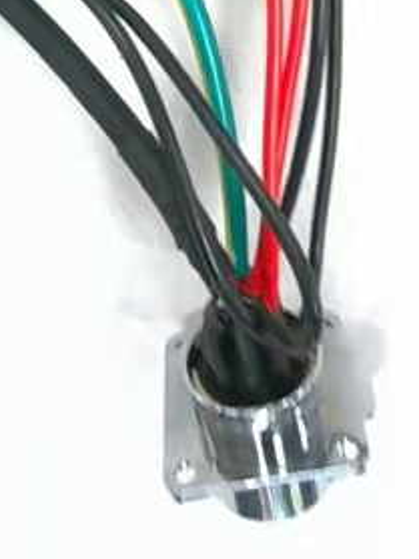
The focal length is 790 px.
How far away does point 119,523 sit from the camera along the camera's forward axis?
0.564ft

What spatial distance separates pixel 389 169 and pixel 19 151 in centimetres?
6.4

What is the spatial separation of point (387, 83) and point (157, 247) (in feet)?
0.164

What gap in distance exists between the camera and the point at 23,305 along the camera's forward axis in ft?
0.495

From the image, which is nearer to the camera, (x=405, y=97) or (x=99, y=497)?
(x=405, y=97)

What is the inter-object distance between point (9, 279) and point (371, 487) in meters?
0.083

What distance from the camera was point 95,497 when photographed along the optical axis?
0.169m

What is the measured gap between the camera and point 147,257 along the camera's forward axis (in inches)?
5.69

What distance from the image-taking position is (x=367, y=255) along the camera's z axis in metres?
0.141

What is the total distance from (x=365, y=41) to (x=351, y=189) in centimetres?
2.6

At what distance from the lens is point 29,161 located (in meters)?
0.138

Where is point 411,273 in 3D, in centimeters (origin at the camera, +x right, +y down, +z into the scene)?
(3.7, -0.1, 14.2)

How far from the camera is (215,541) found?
6.77 inches

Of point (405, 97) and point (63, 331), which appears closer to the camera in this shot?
point (405, 97)

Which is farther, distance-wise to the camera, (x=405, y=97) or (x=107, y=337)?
(x=107, y=337)

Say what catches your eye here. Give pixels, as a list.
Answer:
- round metal socket (265, 439)

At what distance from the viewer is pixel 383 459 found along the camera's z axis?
0.524ft

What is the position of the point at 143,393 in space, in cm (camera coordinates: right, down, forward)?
(-1.2, 2.2, 15.7)
